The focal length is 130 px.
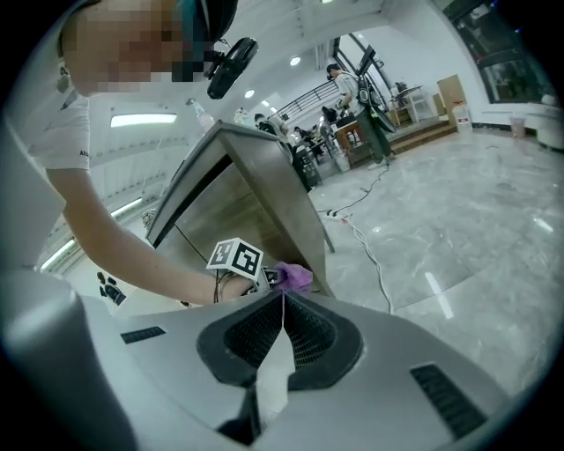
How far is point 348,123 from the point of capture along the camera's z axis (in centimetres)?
204.6

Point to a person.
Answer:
[339,84]

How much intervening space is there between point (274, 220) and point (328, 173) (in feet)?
9.072

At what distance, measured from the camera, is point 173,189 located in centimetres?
33.8

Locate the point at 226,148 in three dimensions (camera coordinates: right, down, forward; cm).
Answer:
(-12.0, -16.1, 24.9)

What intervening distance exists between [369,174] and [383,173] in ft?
0.693

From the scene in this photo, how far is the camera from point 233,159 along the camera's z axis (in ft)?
0.848

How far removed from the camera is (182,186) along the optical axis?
12.70 inches

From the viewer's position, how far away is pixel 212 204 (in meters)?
0.334

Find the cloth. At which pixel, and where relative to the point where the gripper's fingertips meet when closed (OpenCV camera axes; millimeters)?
[295, 277], offset (39, 83, 211)

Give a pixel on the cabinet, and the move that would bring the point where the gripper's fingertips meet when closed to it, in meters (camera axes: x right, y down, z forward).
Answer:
(248, 195), offset (-0.072, -0.119, 0.189)

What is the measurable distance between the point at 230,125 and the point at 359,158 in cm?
270.0

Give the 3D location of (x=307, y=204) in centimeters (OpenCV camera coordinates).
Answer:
(11.4, -8.9, 60.9)

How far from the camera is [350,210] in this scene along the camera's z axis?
3.642ft

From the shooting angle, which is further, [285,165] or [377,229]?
[377,229]

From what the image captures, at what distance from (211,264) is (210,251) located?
236 mm

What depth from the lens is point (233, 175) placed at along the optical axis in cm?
27.9

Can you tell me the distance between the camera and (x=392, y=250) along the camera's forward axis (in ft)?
1.861

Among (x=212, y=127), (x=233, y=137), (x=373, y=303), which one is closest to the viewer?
(x=212, y=127)

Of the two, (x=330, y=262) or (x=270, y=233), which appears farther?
(x=330, y=262)
